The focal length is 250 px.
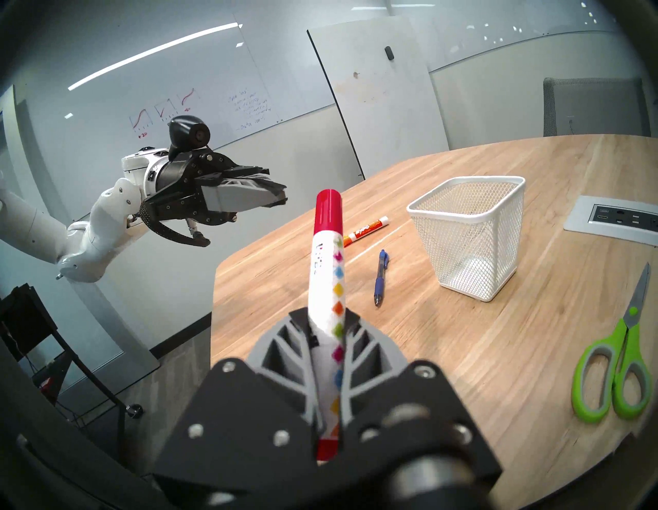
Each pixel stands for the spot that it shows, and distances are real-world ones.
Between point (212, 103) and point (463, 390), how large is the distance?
216.9cm

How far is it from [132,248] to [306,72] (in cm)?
198.7

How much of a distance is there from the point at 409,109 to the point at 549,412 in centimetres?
265.4

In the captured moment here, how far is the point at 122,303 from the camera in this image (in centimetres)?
169.1

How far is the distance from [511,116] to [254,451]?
291.7cm

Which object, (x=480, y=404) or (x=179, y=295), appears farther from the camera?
(x=179, y=295)

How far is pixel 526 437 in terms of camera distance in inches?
5.14

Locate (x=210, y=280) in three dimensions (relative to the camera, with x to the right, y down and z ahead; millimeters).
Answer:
(-941, 258, 1981)

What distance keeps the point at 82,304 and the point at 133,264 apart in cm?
47.4

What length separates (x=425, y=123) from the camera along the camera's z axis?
239.6cm

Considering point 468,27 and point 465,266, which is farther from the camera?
point 468,27

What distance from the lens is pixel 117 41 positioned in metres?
1.285

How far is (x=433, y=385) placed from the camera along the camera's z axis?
68mm

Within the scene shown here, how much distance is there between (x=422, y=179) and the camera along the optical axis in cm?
73.2

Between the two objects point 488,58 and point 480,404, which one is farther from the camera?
point 488,58

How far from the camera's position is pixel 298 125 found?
2.074 metres

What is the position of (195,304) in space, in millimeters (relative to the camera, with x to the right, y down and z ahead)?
(-1063, 456, 1960)

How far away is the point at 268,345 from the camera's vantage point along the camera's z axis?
9.0 cm

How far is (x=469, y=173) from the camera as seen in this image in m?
0.625

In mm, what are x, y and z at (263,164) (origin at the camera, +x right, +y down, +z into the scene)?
(-506, -686, 2001)

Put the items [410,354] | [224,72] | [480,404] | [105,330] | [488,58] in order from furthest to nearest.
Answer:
[488,58]
[224,72]
[105,330]
[410,354]
[480,404]

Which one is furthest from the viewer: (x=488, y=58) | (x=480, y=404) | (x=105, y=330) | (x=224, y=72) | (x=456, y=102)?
(x=456, y=102)

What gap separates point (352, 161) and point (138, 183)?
225.4 cm
